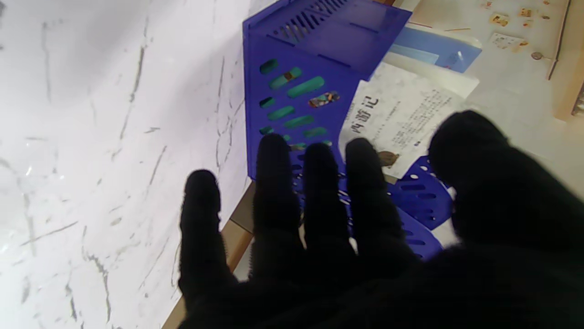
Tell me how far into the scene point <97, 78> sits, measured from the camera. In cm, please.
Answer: 15.3 centimeters
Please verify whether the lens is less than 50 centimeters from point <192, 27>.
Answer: Yep
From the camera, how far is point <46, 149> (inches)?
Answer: 5.7 inches
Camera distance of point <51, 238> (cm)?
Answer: 17.4 centimeters
